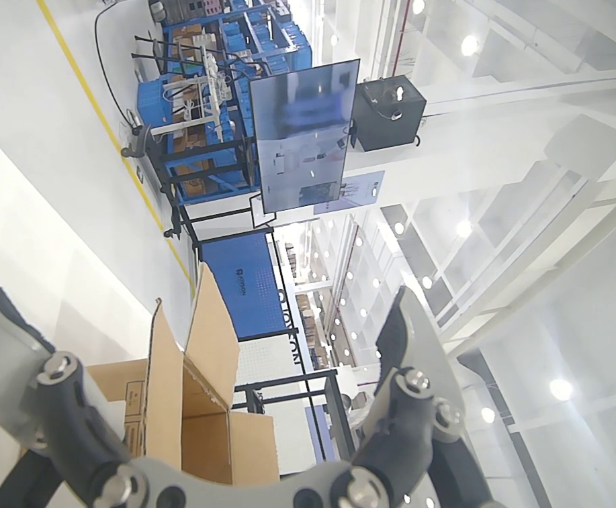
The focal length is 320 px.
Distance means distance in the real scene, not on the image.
What is the distance between the spot at pixel x=504, y=56 and the spot at pixel x=396, y=137, measured point to point? Roughly is fine.
1.9m
Could you work out the distance between the spot at pixel x=586, y=181 and the spot at pixel x=38, y=458? Roughly is fine.
5.2m
Compute the depth of the spot at pixel x=586, y=181 in camera coordinates. Roughly is fine.
4.1m
Compute the depth of the spot at pixel x=228, y=156 in camera coordinates. Roughly is fine.
3.0m
With the spot at pixel x=38, y=458 as zero, what's the depth of the spot at pixel x=591, y=194? Roughly is fine.
3.9m
Depth reading at the spot at pixel x=543, y=241? Roughly is fine.
4.3m
what is distance of the spot at pixel x=504, y=56 to the camera
Roughly is fine.
4.5m
From this vantage point, how far off is the spot at pixel x=396, y=137? Roughly is fine.
3.9m
